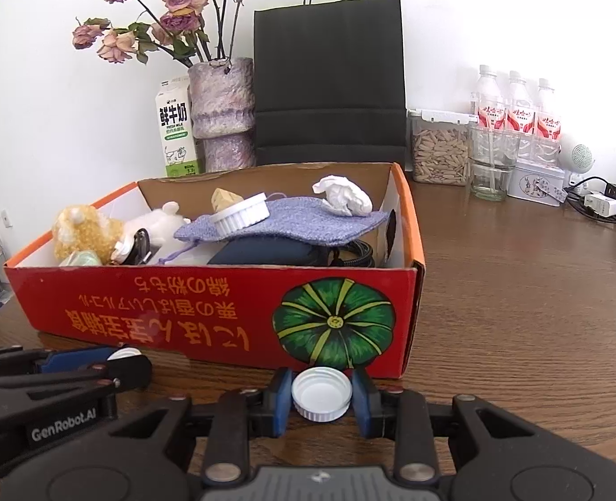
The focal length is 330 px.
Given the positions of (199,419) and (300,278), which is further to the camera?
(300,278)

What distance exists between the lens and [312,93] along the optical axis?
0.515 metres

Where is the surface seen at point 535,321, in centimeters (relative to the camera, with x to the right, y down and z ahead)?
(16.9, 4.7, 19.9)

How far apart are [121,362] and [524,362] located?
9.43 inches

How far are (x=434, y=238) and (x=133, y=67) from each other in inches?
31.65

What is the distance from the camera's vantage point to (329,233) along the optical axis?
0.182 meters

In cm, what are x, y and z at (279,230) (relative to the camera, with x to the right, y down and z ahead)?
(-1.6, -1.1, 18.4)

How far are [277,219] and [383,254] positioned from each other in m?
0.102

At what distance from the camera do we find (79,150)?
2.629 feet

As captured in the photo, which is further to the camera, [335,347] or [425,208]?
[425,208]

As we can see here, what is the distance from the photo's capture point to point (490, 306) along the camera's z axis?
221 mm

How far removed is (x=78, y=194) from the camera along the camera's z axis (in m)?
0.875

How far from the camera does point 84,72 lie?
68.3 centimetres

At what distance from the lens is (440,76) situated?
0.534 meters

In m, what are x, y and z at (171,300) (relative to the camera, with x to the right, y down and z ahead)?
(-0.074, 0.025, 0.166)

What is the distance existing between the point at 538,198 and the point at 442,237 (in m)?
0.279

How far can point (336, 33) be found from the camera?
0.462 metres

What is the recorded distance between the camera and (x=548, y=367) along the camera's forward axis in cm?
15.8

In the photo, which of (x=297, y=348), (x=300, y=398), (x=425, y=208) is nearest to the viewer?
(x=300, y=398)

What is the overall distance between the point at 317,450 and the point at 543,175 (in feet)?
1.765

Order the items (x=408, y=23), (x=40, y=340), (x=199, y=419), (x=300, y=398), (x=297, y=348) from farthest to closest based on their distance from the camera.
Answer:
(x=408, y=23)
(x=40, y=340)
(x=297, y=348)
(x=300, y=398)
(x=199, y=419)

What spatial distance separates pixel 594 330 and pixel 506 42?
56.8 centimetres

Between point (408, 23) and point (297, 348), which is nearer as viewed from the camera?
point (297, 348)
